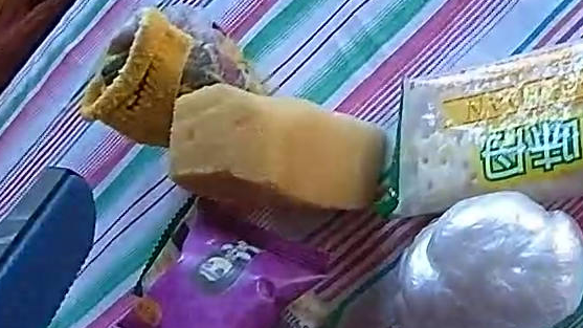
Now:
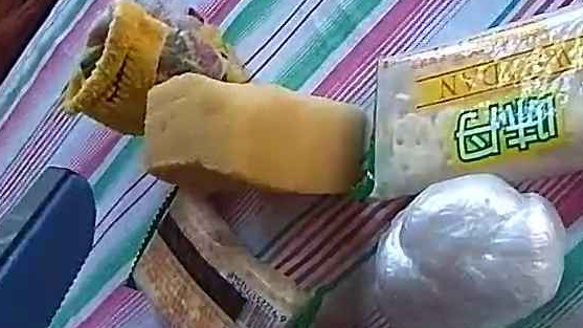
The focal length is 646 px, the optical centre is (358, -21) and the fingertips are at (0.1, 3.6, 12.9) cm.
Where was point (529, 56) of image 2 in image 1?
[554, 80]
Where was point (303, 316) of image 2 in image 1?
out of view
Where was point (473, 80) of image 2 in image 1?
[500, 102]
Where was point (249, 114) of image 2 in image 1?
[279, 127]
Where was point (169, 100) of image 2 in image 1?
[197, 109]
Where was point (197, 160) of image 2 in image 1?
[226, 170]
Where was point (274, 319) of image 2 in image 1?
out of view
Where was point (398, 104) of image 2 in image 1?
[423, 124]
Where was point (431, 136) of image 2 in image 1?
[457, 156]
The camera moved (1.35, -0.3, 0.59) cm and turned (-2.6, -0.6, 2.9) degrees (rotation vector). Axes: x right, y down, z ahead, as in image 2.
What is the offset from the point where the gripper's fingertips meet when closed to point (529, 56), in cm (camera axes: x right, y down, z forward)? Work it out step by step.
In image 1: (554, 80)
Lens distortion: too large to triangulate
Estimated depth ≈ 18.6 cm
Right of the camera = (x - centre x) · depth / focal length = (529 - 358) · 18.6 / 646 = 4.9 cm
Down from the camera = (y - centre y) · depth / focal length = (56 - (-21)) · 18.6 / 646 = 2.2 cm
Offset = (right, down, depth) - fingertips = (4.9, 2.2, 18.6) - (0.1, 3.6, 12.9) = (4.8, -1.4, 5.7) cm
Between the fingers? no
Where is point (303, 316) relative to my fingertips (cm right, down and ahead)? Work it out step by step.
In image 1: out of view, so can't triangulate
Estimated depth ≈ 18.4 cm
Right of the camera ≈ -1.8 cm
Down from the camera ≈ 10.7 cm
Offset = (right, down, depth) - fingertips = (-1.8, 10.7, 18.4) - (0.1, 3.6, 12.9) = (-1.9, 7.1, 5.5) cm
Between the fingers? no
